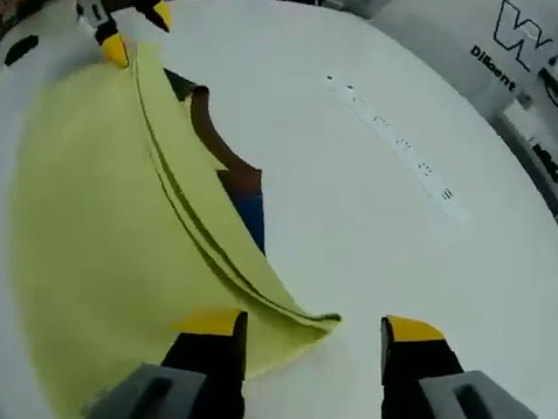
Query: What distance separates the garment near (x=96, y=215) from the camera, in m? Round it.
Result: 0.14 m
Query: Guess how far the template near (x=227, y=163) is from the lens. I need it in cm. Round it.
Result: 18 cm
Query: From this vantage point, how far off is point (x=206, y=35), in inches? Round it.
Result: 12 in
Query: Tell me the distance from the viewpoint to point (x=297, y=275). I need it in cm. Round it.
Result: 15 cm
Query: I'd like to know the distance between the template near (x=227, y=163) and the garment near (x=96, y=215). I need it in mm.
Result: 106 mm
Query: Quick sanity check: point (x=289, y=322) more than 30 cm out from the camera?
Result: no
